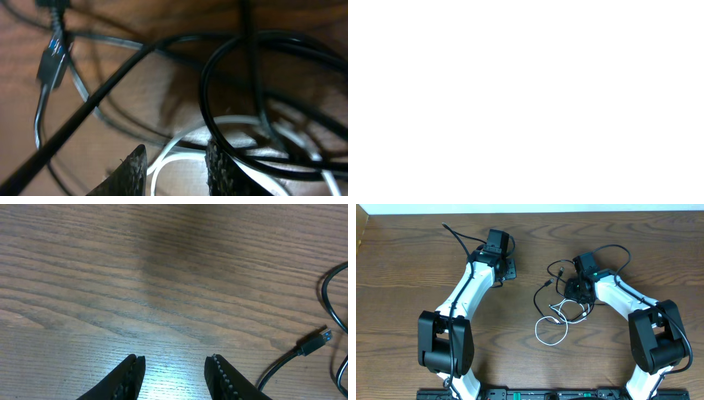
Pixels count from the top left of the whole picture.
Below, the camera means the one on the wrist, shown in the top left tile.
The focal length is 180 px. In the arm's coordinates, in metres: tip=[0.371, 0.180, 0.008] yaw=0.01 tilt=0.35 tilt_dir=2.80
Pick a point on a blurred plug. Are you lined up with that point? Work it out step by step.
Blurred plug: pixel (52, 62)
Going straight down, the gripper lands at: (181, 145)
Error right in the image ≈ -0.089 m
Error up in the image ≈ 0.048 m
Image right, in the arm's axes = (cos(yaw), sin(yaw)) = (cos(0.01), sin(0.01)) = (1.000, 0.010)
Image up, in the arm's axes = (-sin(yaw), cos(yaw)) = (-0.010, 1.000)
Move = error right × image right + error up × image up = -0.089 × (1.000, 0.010) + 0.048 × (-0.010, 1.000) = (-0.089, 0.047) m
Goal = tip + move = (0.371, 0.180) + (-0.089, 0.047) = (0.282, 0.227) m
Distance to move = √((-0.089)² + 0.047²) = 0.101 m
Lined up (within 0.02 m)? 0.101 ≥ 0.02, so no
